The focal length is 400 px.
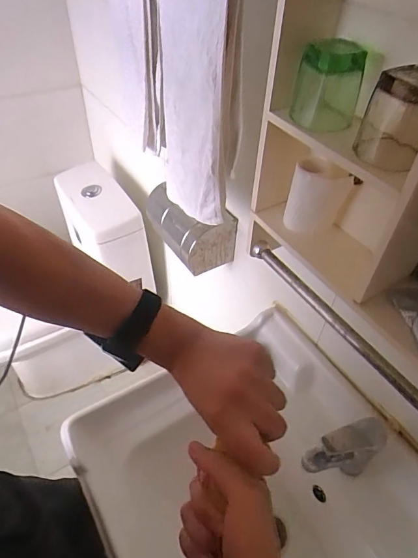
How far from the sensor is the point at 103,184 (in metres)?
1.187

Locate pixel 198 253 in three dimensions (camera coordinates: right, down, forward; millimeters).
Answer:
(-23, -53, 834)

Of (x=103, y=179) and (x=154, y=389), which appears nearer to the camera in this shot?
(x=154, y=389)

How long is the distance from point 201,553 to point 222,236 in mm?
591

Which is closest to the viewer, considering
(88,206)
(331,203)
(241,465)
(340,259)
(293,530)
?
(241,465)

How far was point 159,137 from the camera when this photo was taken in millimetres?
760

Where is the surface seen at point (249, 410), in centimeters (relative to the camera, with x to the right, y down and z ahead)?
(3.4, 11.1, 33.4)

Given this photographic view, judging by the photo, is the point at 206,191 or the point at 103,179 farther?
the point at 103,179

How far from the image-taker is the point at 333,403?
714 millimetres

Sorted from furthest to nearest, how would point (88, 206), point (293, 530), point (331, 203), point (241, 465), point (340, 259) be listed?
point (88, 206), point (293, 530), point (340, 259), point (331, 203), point (241, 465)

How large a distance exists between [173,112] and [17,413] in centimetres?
125.8

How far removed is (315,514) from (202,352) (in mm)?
488

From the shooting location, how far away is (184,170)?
0.682m

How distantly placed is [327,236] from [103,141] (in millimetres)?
1162

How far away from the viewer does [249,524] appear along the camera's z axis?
0.301 metres

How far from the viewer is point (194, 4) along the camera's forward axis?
0.547 meters

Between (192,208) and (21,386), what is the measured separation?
1.139 metres

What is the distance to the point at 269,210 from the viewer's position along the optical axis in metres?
0.591

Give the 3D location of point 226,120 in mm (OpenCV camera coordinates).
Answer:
(27, -237, 592)

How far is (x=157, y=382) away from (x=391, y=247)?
1.515 feet

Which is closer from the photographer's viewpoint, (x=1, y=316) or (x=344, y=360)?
(x=344, y=360)

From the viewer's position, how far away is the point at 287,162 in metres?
0.528

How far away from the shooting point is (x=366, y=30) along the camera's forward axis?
17.41 inches
